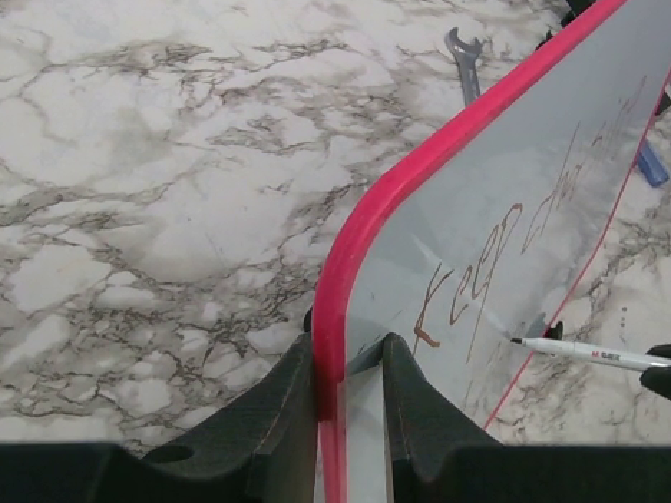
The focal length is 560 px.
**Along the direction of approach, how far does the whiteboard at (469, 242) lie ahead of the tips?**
1.5 in

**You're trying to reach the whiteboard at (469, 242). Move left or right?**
right

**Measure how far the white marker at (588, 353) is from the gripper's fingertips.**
8.5 in

